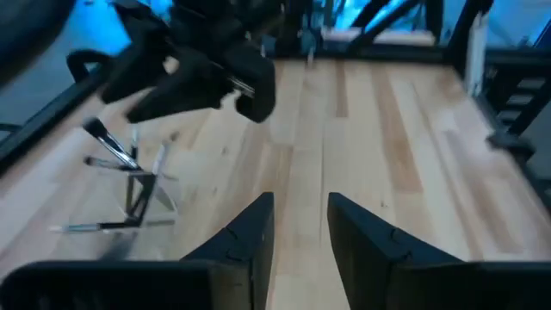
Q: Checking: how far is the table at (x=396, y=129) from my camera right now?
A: 18.2 inches
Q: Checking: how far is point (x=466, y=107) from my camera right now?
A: 19.9 inches
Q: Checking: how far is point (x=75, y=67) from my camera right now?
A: 23.7 inches
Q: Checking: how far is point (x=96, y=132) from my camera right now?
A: 11.8 inches
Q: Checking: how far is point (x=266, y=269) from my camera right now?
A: 3.3 inches
